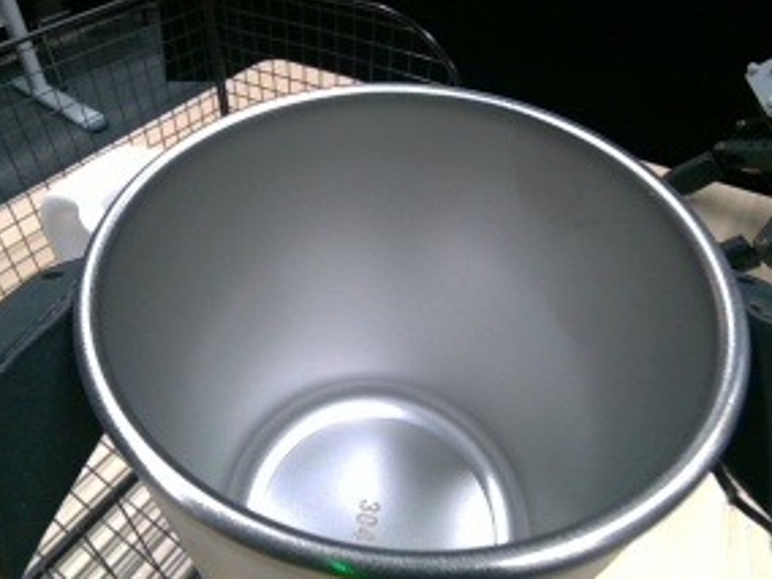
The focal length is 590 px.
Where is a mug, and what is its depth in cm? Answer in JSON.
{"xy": [414, 332], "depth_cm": 14.1}
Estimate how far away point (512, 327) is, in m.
0.125
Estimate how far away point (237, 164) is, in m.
0.108
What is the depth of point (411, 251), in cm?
13.4
